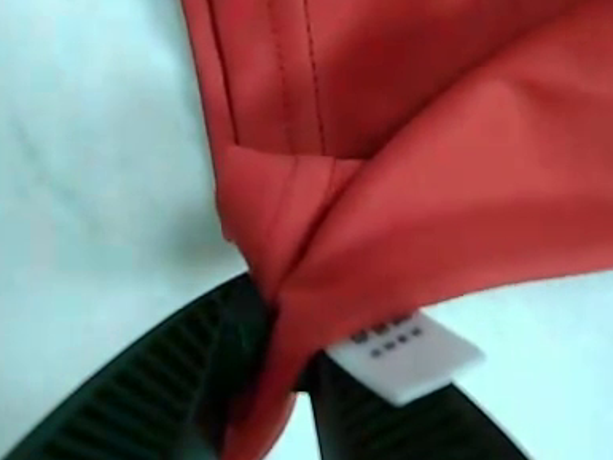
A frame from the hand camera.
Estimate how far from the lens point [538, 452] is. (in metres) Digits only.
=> 0.172
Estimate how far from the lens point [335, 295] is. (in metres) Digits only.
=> 0.124
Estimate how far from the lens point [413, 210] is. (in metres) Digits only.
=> 0.134
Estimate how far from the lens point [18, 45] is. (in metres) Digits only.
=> 0.154
